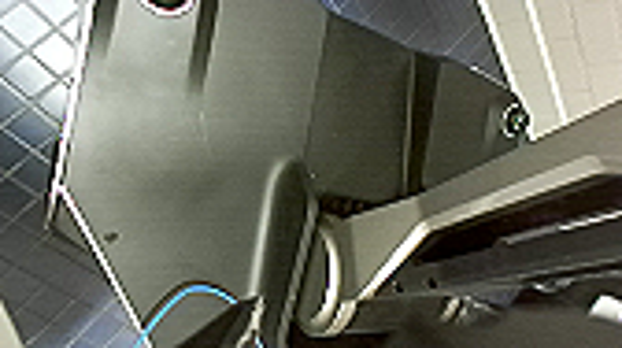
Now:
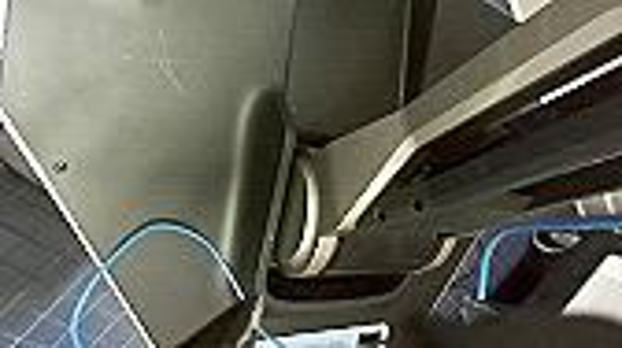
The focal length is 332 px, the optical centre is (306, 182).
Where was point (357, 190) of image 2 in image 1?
[376, 263]
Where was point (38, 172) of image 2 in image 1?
[92, 242]
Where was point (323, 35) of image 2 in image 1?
[338, 106]
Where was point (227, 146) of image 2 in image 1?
[255, 212]
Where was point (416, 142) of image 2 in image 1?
[429, 227]
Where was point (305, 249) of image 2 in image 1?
[327, 311]
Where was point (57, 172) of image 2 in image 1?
[107, 241]
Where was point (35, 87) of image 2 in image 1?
[94, 168]
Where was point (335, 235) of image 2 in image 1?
[355, 299]
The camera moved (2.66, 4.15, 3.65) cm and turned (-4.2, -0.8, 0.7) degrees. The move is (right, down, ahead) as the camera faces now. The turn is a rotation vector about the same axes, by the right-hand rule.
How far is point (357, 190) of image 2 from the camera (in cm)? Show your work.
Same point in image 1: (376, 263)
Lens distortion: small
With the camera's turn undone = (376, 263) rotated by (4.2, 0.8, -0.7) degrees = (381, 237)
Shift in y = 237 − 190 = 47 px
Pixels from centre = 237 − 182 = 55 px
Depth = (focal length × move down − pixels from centre × move ahead) ÷ shift = (332 × 4.15 − 55 × 3.65) ÷ 47 = (1377.8 − 200.75) ÷ 47 = 1177.05 ÷ 47 = 25.0 cm
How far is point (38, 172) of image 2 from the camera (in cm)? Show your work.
Same point in image 1: (92, 242)
Lens distortion: small
With the camera's turn undone = (92, 242) rotated by (4.2, 0.8, -0.7) degrees = (101, 219)
Shift in x = 101 − 38 = 63 px
Pixels from centre = 101 − 306 = -205 px
Depth = (focal length × move right − pixels from centre × move ahead) ÷ shift = (332 × 2.66 − (-205) × 3.65) ÷ 63 = (883.12 − (-748.25)) ÷ 63 = 1631.37 ÷ 63 = 25.9 cm
